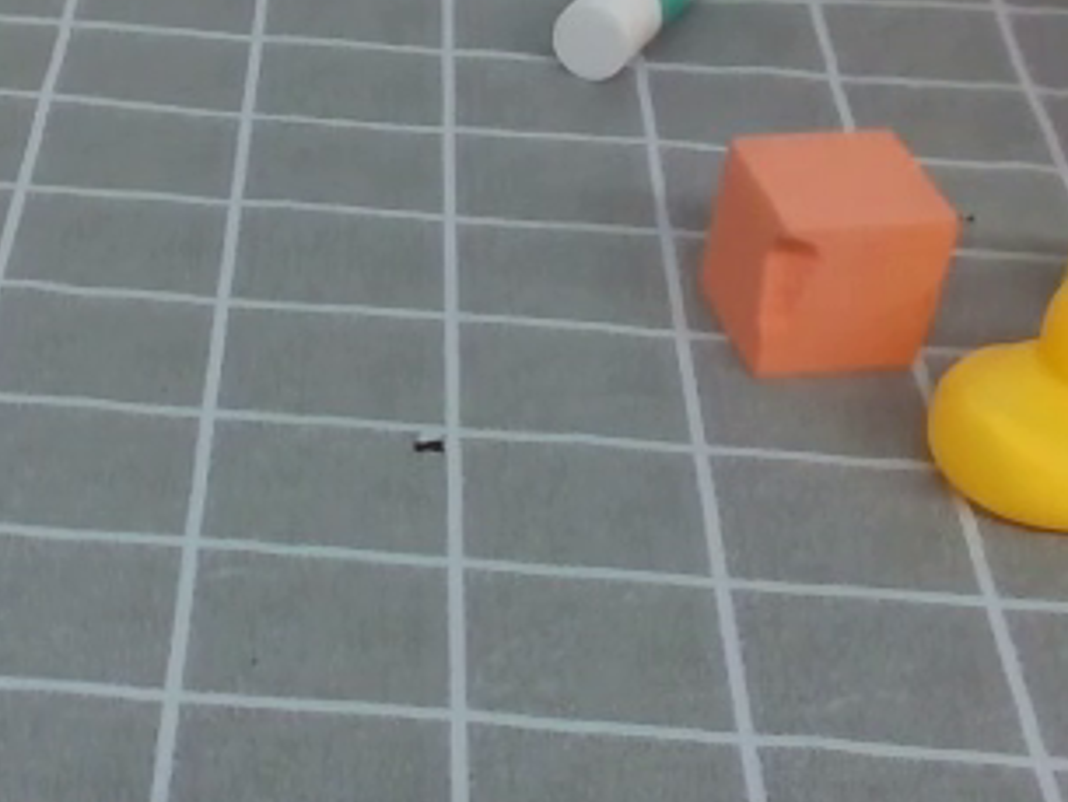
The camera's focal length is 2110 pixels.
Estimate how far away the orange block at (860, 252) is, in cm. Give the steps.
Real size ≈ 5.1 cm
Edge pixels: (705, 252), (950, 252)
Size in pixels = 950 − 705 = 245 px
Distance = focal length × real size / size in pixels = 2110 × 5.1 / 245 = 43.9 cm
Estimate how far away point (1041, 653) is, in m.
0.384
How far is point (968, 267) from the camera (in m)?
0.479
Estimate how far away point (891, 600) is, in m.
0.394
